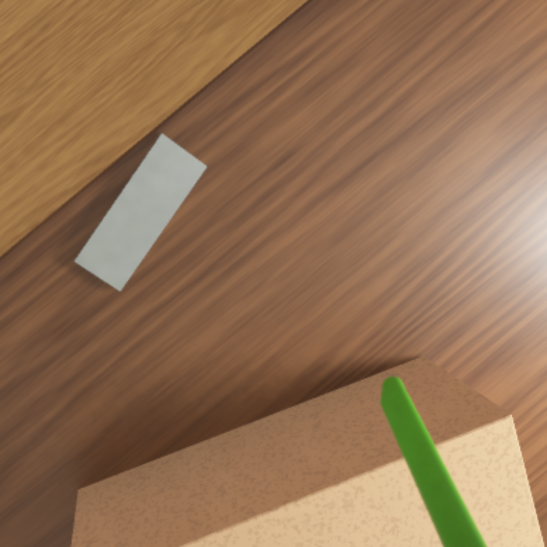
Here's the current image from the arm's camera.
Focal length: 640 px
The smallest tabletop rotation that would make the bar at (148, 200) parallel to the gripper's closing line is 54°.
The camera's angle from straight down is 17°.
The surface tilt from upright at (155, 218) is 90°.
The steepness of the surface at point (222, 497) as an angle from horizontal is 90°.
